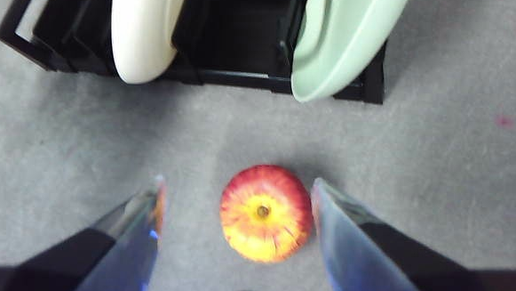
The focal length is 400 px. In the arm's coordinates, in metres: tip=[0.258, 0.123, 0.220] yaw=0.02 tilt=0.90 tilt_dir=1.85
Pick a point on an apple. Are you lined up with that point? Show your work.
Apple: at (265, 213)
Spot straight below the gripper: (320, 269)
Offset right in the image ~ -0.029 m
Offset up in the image ~ 0.032 m
Image right, in the arm's axes = (cos(yaw), sin(yaw)) = (cos(0.02), sin(0.02)) = (1.000, 0.020)
Image up, in the arm's axes = (-sin(yaw), cos(yaw)) = (-0.020, 1.000)
Move = offset right * image right + offset up * image up = -0.029 * (1.000, 0.020) + 0.032 * (-0.020, 1.000) = (-0.030, 0.031) m
Target = tip + move = (0.258, 0.123) + (-0.030, 0.031) = (0.228, 0.154) m
Distance to move = sqrt((-0.030)**2 + 0.031**2) = 0.043 m
Lined up (within 0.02 m)? 0.043 >= 0.02, so no
